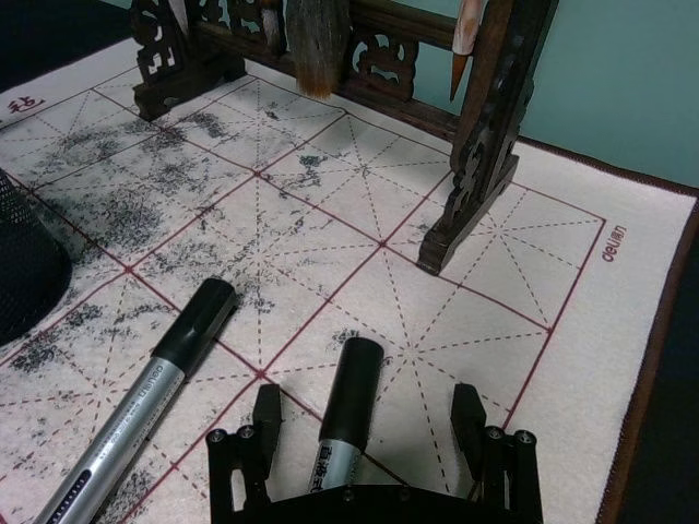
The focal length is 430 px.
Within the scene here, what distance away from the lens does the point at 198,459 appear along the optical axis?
173 millimetres

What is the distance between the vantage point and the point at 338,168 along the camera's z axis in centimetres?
29.3

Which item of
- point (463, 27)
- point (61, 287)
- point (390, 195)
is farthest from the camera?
point (390, 195)

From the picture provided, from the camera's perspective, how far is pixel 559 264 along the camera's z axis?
0.238 metres

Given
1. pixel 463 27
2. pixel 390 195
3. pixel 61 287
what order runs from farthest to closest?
pixel 390 195 > pixel 61 287 > pixel 463 27

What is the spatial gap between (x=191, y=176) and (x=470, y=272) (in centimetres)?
18.9

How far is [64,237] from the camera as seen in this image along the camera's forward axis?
0.249m

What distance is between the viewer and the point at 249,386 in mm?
192

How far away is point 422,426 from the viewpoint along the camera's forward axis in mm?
181

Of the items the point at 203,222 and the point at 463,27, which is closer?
the point at 463,27

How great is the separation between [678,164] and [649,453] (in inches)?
7.81

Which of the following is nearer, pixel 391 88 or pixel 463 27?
pixel 463 27

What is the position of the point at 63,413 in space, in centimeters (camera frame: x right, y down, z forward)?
(-12.2, 6.5, 18.4)

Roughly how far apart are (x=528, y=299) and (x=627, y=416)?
0.220ft

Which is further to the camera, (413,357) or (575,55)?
(575,55)

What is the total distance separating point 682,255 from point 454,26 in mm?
181

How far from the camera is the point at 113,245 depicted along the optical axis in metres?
0.246

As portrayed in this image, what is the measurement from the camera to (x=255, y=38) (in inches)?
10.97

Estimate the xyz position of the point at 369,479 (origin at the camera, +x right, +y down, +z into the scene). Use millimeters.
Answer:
(9, 86, 168)

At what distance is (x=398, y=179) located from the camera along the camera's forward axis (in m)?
0.286

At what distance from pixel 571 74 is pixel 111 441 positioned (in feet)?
1.069

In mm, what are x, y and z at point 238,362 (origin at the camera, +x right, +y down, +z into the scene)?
(-50, 47, 200)

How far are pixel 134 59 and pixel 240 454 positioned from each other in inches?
15.48
